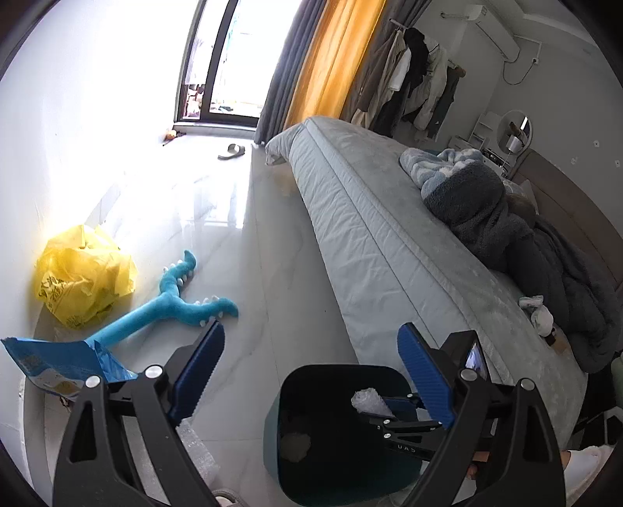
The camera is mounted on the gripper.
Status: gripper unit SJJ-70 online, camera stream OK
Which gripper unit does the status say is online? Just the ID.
SJJ-70
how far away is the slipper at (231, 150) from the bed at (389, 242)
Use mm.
1413mm
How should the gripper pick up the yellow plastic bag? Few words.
Pinch the gathered top, lift gently
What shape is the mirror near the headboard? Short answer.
Round
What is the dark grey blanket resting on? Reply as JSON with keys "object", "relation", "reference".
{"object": "dark grey blanket", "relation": "on", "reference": "bed"}
